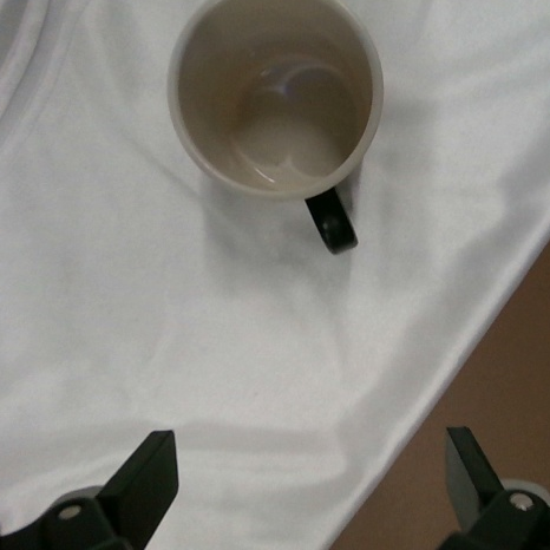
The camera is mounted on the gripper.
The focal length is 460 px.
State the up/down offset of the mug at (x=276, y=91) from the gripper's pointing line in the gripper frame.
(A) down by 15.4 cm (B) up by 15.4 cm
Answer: B
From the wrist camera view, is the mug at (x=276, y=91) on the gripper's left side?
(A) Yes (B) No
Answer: A
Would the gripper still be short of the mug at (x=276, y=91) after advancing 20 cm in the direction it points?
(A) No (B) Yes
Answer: A
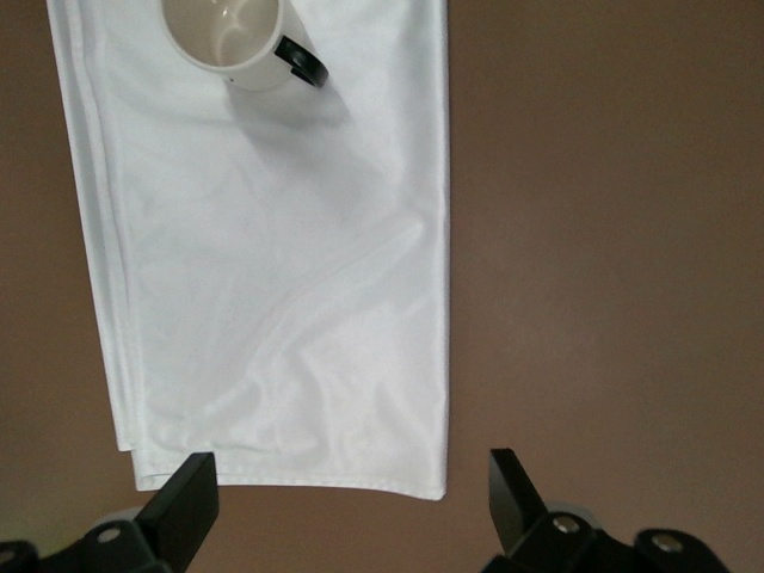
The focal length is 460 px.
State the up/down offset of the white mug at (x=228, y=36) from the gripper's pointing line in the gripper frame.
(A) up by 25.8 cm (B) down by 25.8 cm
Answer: A
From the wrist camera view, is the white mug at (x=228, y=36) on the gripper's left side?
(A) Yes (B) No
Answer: A
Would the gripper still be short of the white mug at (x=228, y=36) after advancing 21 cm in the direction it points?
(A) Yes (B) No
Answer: A
